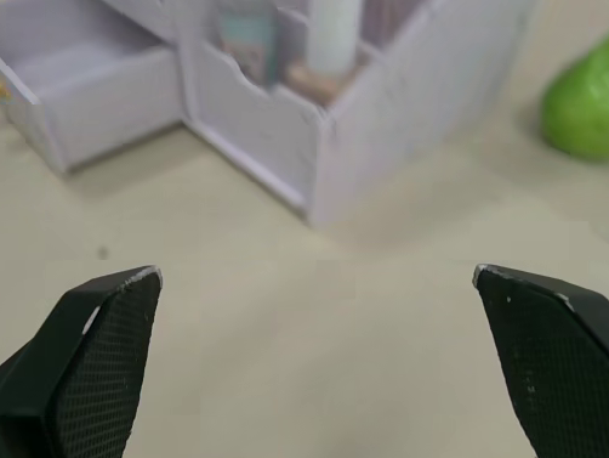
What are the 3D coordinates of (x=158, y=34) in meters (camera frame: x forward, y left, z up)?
(0.277, 0.086, 0.114)

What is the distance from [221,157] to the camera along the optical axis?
305 mm

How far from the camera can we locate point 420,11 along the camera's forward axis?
0.743 ft

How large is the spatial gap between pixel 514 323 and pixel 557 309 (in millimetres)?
15

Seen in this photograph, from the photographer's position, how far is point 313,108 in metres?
0.225

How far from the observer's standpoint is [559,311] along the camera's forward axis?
7.6 cm

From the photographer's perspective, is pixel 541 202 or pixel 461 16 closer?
pixel 461 16

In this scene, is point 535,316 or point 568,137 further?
point 568,137

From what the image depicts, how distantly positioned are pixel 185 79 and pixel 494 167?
0.673 ft

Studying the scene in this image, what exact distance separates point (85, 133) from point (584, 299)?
263mm

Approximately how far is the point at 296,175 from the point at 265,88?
0.056 m

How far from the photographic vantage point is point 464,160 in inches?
12.59

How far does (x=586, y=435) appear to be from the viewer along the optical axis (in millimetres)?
70

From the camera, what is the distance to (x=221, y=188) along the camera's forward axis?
0.933 ft

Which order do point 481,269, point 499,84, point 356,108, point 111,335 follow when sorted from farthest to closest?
point 499,84
point 356,108
point 481,269
point 111,335

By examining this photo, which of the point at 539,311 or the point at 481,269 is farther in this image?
the point at 481,269

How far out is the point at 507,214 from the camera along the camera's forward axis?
0.285m

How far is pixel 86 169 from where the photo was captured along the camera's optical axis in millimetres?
289

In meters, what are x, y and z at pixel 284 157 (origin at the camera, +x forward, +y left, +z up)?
(0.255, 0.011, 0.038)

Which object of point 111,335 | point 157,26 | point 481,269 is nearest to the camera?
point 111,335

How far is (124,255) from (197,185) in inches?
2.58

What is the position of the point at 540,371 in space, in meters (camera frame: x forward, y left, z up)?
(0.081, -0.040, -0.024)
